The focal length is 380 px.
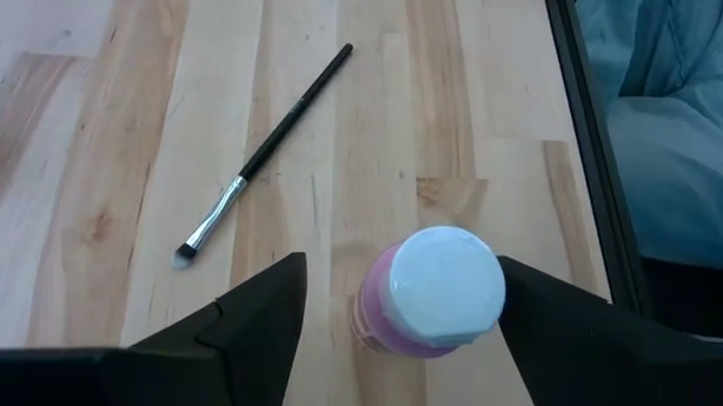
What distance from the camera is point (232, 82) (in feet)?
0.70

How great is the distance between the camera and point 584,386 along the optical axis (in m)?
0.07

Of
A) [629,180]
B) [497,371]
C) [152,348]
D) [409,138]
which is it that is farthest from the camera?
[629,180]

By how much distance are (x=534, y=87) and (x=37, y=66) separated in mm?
282

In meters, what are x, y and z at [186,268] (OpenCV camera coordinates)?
(-0.081, 0.030, 0.176)

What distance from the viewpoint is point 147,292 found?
0.17 metres

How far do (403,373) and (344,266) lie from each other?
5.4cm

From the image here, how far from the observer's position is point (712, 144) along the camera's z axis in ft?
1.36

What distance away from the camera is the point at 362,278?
181 mm

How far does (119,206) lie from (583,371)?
0.20m

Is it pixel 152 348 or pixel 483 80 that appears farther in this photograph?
pixel 483 80

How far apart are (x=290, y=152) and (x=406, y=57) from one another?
0.09 metres

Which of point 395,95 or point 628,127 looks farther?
point 628,127

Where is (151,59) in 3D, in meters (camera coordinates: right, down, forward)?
(-0.118, -0.081, 0.214)

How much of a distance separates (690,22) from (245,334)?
595mm

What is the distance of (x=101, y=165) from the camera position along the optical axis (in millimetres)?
190

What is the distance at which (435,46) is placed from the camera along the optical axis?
234 mm

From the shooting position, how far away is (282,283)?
8.6cm

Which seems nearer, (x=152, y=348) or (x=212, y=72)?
(x=152, y=348)

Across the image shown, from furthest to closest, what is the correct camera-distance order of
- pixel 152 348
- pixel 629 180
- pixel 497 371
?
pixel 629 180, pixel 497 371, pixel 152 348

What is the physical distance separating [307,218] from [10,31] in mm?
199

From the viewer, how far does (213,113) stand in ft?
0.67

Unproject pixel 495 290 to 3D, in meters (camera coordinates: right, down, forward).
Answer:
(0.029, 0.019, 0.083)
